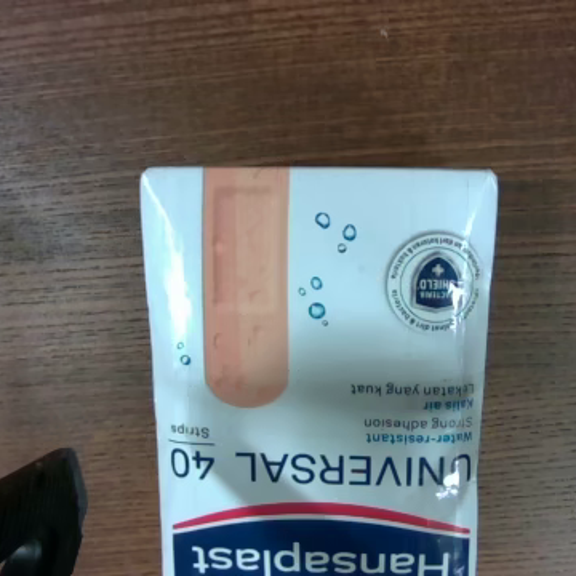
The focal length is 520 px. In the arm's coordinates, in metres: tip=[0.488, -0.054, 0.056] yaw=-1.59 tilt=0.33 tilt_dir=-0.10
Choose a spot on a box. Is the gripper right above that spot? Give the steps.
Box: at (317, 352)
Where the gripper would land: (342, 427)
Error right in the picture ≈ -0.005 m
Error up in the picture ≈ 0.017 m
Picture right, in the arm's axes = (cos(yaw), sin(yaw)) = (cos(-1.59), sin(-1.59)) = (-0.019, -1.000)
Picture up, in the arm's axes = (-sin(yaw), cos(yaw)) = (1.000, -0.019)
Move = error right · picture right + error up · picture up = -0.005 · (-0.019, -1.000) + 0.017 · (1.000, -0.019) = (0.017, 0.005) m
New position = tip + move = (0.488, -0.054) + (0.017, 0.005) = (0.505, -0.049) m
Length of the move = √(0.017² + 0.005²) = 0.018 m
Lined up (within 0.02 m)? 0.018 < 0.02, so yes
